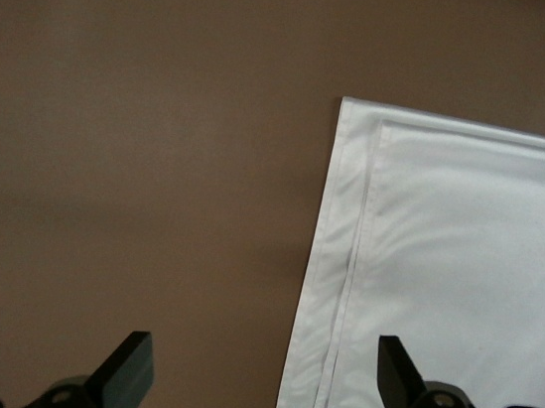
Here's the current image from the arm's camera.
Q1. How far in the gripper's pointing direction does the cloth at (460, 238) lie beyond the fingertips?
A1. I'd say 259 mm.

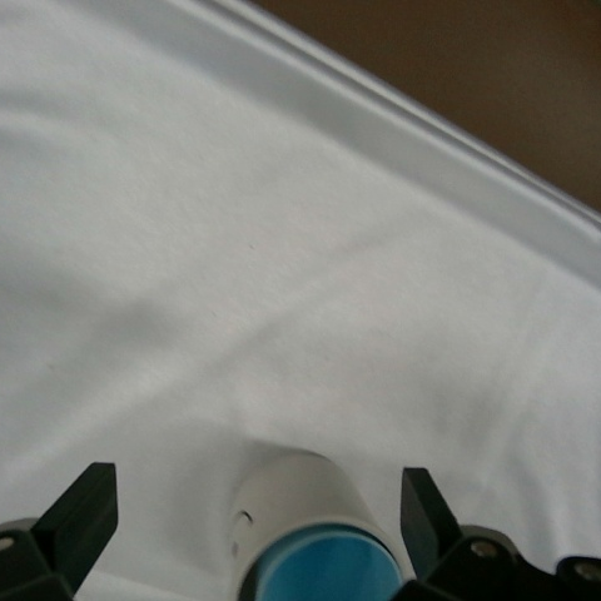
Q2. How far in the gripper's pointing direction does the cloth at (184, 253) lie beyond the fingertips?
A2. I'd say 139 mm.

